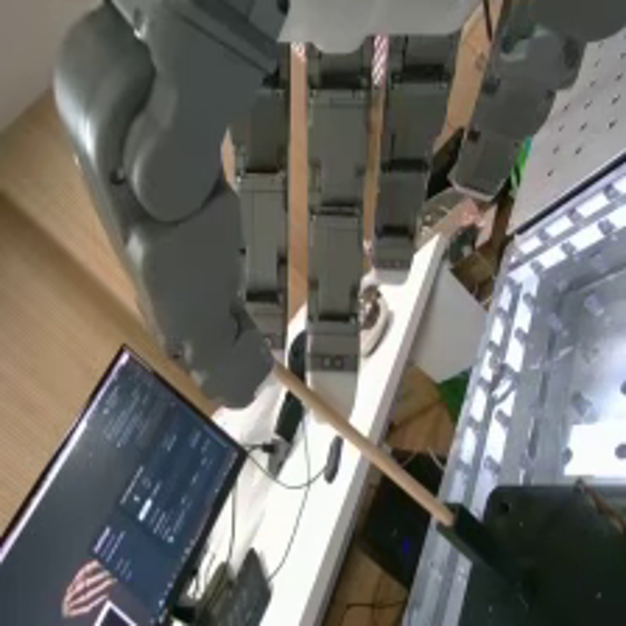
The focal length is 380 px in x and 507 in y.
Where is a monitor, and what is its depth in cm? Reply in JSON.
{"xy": [121, 518], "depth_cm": 75.9}
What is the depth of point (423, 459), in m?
0.89
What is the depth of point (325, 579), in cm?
48.9
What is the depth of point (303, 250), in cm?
311.2
